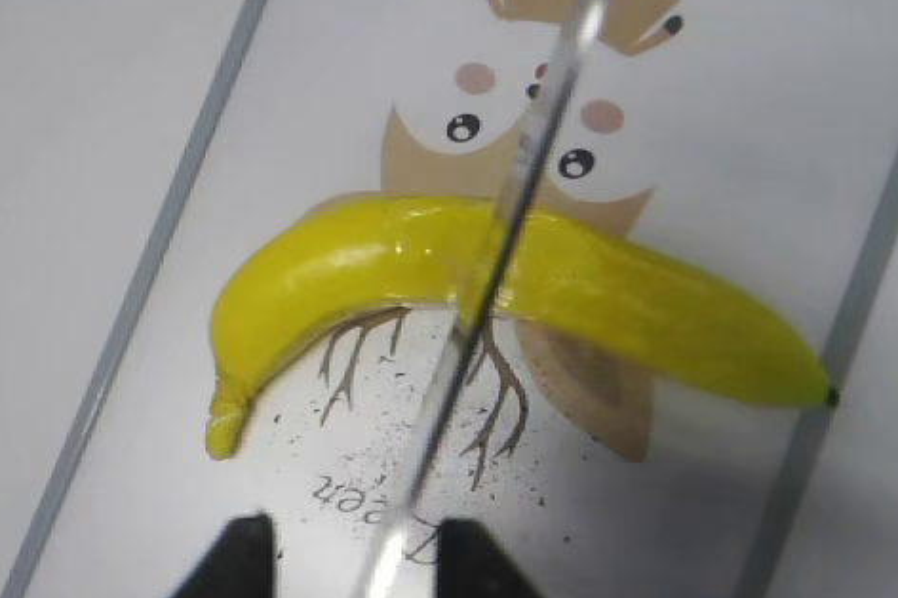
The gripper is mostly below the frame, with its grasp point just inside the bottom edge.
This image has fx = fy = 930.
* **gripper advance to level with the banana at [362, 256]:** 16.8 centimetres.
